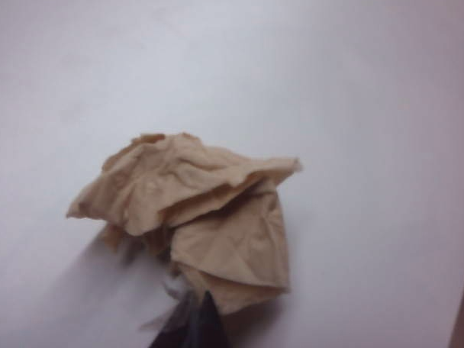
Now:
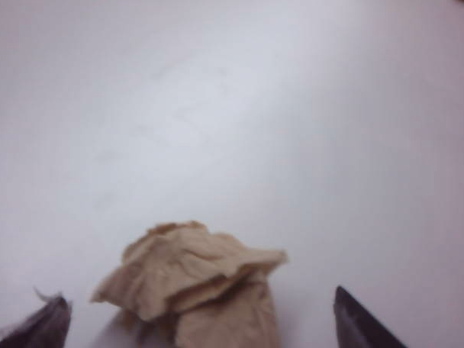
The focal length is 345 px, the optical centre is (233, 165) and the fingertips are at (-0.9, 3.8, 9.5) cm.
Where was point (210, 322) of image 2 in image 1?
[211, 235]
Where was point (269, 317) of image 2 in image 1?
[279, 229]
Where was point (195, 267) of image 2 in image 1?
[194, 177]
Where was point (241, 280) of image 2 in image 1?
[247, 191]
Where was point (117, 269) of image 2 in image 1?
[100, 178]
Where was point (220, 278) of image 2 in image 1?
[224, 187]
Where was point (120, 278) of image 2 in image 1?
[104, 189]
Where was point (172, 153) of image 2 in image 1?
[149, 59]
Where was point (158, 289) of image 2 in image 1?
[149, 202]
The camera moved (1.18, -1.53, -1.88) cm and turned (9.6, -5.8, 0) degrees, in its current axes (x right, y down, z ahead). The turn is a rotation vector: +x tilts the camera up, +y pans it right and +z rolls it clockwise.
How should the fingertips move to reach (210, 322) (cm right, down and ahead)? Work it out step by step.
In image 1: (211, 235)
Lens distortion: small
With the camera's turn undone = (211, 235) rotated by (-9.6, 5.8, 0) degrees = (246, 298)
Parallax in x = 246 − 210 = 36 px
Pixels from centre = 246 − 233 = 13 px
Depth = (focal length × move right − pixels from centre × move ahead) / parallax = (345 × 1.18 − 13 × (-1.88)) / 36 = (407.1 − (-24.44)) / 36 = 431.54 / 36 = 12.0 cm
Right of the camera = (x − centre x) × depth / focal length = (210 − 233) × 12.0 / 345 = -0.8 cm
Down from the camera = (y − centre y) × depth / focal length = (322 − 165) × 12.0 / 345 = 5.5 cm
Offset = (right, down, depth) − fingertips = (-0.8, 5.5, 12.0) − (-0.9, 3.8, 9.5) = (0.1, 1.7, 2.5) cm
Is that point where the fingertips would close? no
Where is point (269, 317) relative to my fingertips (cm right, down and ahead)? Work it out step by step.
In image 1: (279, 229)
Lens distortion: small
With the camera's turn undone = (279, 229) rotated by (-9.6, 5.8, 0) degrees = (318, 293)
Parallax in x = 318 − 269 = 49 px
Pixels from centre = 318 − 233 = 85 px
Depth = (focal length × move right − pixels from centre × move ahead) / parallax = (345 × 1.18 − 85 × (-1.88)) / 49 = (407.1 − (-159.8)) / 49 = 566.9 / 49 = 11.6 cm
Right of the camera = (x − centre x) × depth / focal length = (269 − 233) × 11.6 / 345 = 1.2 cm
Down from the camera = (y − centre y) × depth / focal length = (317 − 165) × 11.6 / 345 = 5.1 cm
Offset = (right, down, depth) − fingertips = (1.2, 5.1, 11.6) − (-0.9, 3.8, 9.5) = (2.1, 1.3, 2.1) cm
Is that point where the fingertips would close? no
